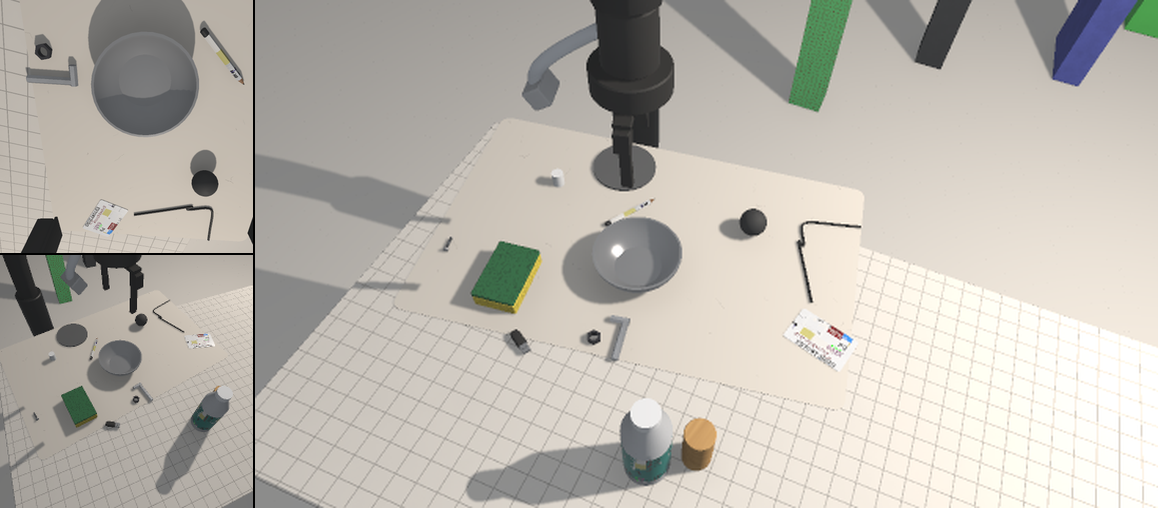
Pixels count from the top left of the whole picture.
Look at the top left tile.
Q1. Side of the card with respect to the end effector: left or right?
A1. Left

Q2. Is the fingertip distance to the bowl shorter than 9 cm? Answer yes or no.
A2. No

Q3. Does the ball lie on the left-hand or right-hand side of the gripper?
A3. Right

